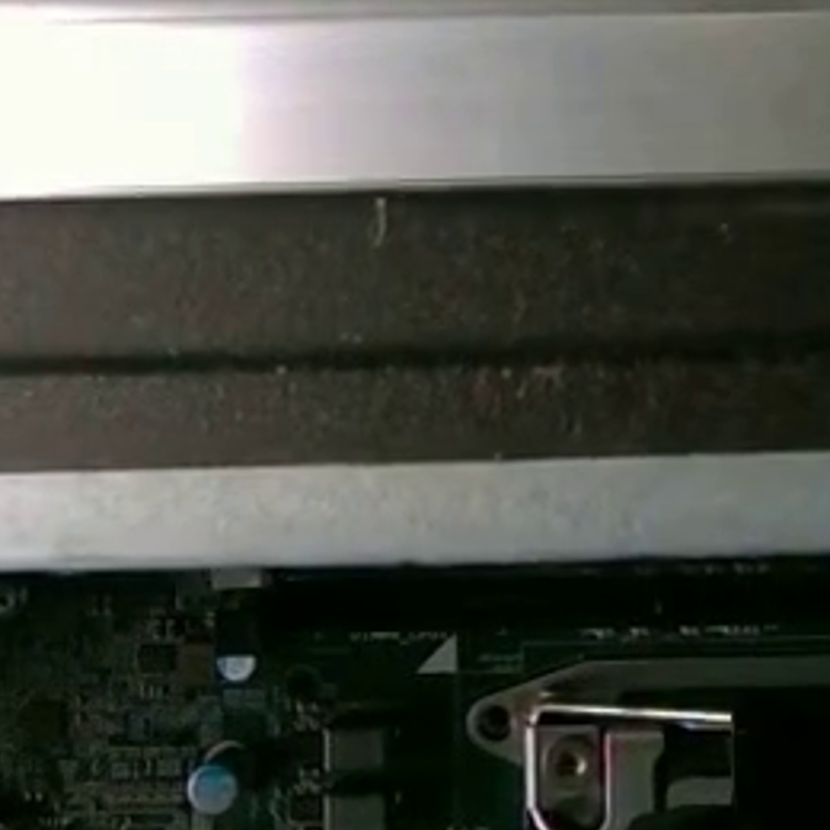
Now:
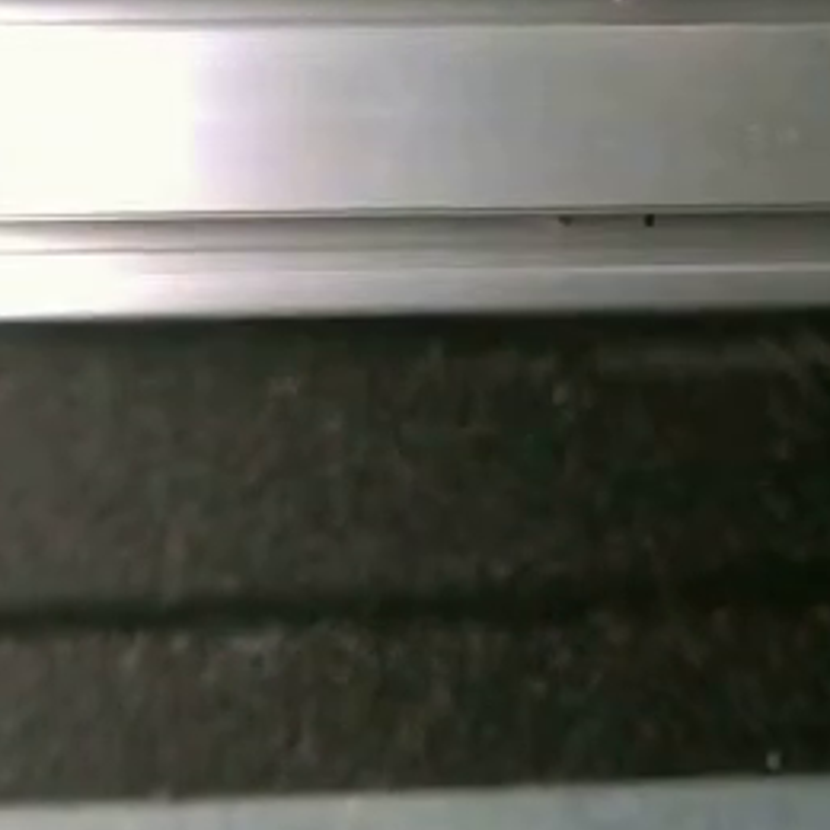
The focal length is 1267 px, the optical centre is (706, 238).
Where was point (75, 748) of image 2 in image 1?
[453, 428]
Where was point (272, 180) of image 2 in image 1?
[402, 151]
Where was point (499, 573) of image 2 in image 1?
[690, 328]
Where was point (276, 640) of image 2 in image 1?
[564, 368]
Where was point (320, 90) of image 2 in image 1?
[432, 74]
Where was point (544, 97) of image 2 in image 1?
[628, 78]
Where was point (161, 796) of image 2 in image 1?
[501, 455]
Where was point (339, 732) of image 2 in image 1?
[600, 420]
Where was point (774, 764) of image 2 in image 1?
out of view
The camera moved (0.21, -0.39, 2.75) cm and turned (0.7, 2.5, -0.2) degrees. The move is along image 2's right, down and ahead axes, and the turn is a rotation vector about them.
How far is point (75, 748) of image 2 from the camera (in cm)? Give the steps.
In image 1: (453, 428)
Lens distortion: too large to triangulate
Depth ≈ 3.5 cm
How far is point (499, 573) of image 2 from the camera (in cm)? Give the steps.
In image 1: (690, 328)
Lens distortion: small
With the camera's turn undone = (690, 328) rotated by (-0.7, -2.5, 0.2) degrees = (634, 344)
Disparity in y = 344 - 573 = -229 px
Pixels from centre = 344 - 238 = 106 px
Depth = (focal length * move down - pixels from centre * move ahead) / disparity = (1267 * (-0.39) - 106 * 2.75) / (-229) = (-494.13 - 291.5) / (-229) = -785.63 / (-229) = 3.4 cm
